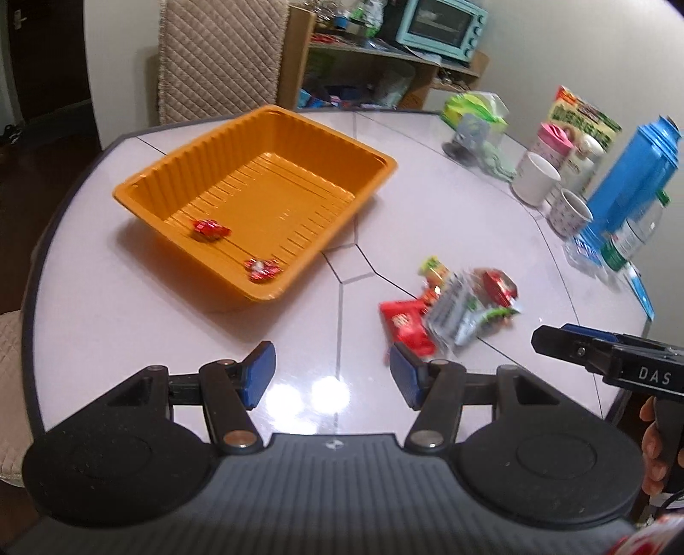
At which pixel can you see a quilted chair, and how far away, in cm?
[220, 55], 84.6 cm

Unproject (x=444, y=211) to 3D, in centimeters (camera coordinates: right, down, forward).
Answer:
(17.0, -9.0, 46.6)

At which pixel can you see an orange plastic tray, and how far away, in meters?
(141, 187), 0.288 meters

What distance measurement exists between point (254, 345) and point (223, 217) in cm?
16.6

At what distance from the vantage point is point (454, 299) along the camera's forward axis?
308 mm

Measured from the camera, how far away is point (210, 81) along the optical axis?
89.8 cm

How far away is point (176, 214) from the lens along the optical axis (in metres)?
0.345

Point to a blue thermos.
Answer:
(632, 170)

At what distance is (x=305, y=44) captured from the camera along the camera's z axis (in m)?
0.809

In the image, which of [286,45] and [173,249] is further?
[286,45]

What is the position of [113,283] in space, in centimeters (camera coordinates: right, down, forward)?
(-23.2, 1.5, 27.6)

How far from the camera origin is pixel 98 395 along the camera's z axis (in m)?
0.207

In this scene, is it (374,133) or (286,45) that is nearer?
(374,133)

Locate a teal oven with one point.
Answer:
(442,25)

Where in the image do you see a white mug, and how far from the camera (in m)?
(534, 179), 0.512 m

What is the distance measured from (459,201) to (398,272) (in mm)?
221

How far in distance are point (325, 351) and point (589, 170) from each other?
0.654 m

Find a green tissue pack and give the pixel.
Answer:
(474,111)

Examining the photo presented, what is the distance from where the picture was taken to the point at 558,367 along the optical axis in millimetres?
329

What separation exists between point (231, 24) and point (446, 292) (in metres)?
1.057

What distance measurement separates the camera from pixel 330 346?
0.294 m

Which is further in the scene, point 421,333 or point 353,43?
point 353,43

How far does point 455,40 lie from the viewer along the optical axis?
3.550 feet
